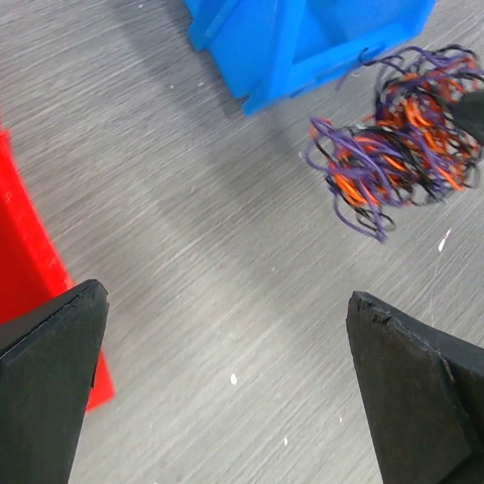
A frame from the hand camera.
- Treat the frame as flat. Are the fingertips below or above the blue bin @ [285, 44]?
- Below.
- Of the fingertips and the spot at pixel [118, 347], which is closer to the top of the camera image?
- The fingertips.
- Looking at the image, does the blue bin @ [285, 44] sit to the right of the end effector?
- Yes.
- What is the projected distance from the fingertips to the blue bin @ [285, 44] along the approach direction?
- 15 cm.
